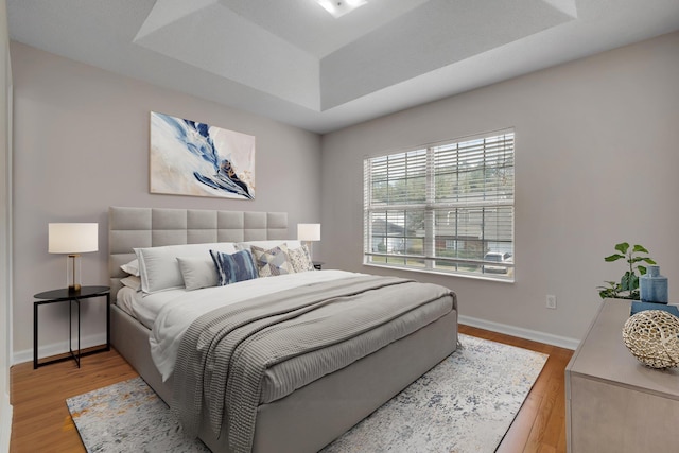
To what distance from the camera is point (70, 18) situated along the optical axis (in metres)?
2.27

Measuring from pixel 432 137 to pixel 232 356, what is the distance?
127 inches

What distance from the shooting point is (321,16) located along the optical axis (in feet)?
9.42

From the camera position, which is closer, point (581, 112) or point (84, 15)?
point (84, 15)

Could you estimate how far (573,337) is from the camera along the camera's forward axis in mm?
2873

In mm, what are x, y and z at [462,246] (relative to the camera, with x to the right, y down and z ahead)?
(1379, 227, 3590)

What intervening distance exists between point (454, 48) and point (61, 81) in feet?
11.1

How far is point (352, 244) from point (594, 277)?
2.73 m

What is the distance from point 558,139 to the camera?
2.91 metres

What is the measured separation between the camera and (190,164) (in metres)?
3.47

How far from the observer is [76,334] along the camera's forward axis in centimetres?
280

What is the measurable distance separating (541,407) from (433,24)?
9.76 feet

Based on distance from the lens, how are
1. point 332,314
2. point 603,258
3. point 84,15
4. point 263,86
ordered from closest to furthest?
point 332,314 → point 84,15 → point 603,258 → point 263,86

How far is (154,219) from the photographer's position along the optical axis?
313 centimetres

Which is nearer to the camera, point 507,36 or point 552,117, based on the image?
point 507,36

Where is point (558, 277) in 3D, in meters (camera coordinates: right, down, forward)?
(2.02, 0.47, 2.94)

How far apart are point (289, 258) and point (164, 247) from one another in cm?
116

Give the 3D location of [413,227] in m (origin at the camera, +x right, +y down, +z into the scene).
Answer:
(0.93, 0.01, 4.02)

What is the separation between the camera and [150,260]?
2.66m

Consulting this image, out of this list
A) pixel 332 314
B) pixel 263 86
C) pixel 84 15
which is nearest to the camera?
pixel 332 314

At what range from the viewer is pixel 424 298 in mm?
2414

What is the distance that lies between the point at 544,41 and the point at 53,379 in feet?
14.7
